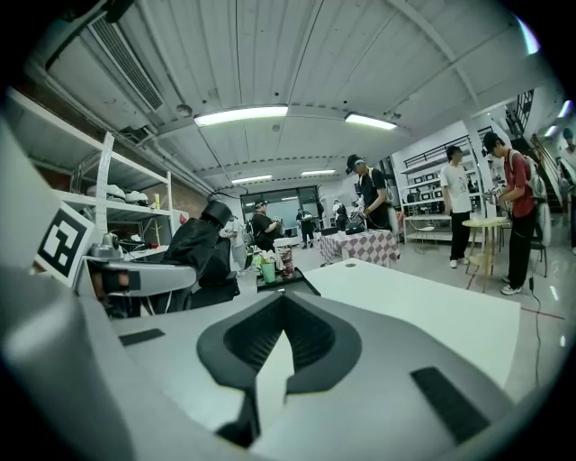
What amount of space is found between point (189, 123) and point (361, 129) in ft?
11.167

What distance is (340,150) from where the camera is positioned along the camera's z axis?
3.600 meters

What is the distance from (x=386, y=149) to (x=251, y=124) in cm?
413.1

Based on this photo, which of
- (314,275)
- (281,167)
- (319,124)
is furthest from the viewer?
(281,167)

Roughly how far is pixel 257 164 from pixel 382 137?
3.526m

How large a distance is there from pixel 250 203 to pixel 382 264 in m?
4.308

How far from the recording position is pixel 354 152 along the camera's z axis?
12.248 feet

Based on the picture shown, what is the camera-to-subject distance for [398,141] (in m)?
2.926

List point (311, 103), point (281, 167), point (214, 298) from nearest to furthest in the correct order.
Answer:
point (214, 298) < point (311, 103) < point (281, 167)

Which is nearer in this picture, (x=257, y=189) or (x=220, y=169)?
(x=220, y=169)

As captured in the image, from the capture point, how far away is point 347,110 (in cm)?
191.0

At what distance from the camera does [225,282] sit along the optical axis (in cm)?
150.1

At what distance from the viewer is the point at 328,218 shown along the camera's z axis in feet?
17.074

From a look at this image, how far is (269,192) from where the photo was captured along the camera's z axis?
4758mm

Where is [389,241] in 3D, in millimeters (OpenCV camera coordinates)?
(1097, 158, 1258)

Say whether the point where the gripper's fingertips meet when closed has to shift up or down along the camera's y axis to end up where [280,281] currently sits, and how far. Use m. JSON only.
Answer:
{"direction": "down", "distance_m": 0.201}

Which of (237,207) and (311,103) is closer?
(311,103)

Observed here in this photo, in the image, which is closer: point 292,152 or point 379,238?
point 379,238

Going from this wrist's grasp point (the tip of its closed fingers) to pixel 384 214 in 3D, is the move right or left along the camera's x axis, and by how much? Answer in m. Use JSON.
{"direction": "right", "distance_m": 1.218}

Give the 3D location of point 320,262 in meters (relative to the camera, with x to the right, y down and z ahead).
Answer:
(0.777, 0.821, 3.044)

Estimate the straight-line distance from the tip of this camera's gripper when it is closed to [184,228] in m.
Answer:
0.156

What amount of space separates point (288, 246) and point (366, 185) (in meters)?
1.503

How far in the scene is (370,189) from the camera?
1493 millimetres

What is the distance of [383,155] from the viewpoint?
392.5cm

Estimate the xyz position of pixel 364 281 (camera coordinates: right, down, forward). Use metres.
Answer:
(0.321, 0.224, 0.495)

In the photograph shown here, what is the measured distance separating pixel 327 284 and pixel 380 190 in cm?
141.6

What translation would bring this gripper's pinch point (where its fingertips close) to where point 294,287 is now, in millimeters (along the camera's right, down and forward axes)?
(39, 209, 450)
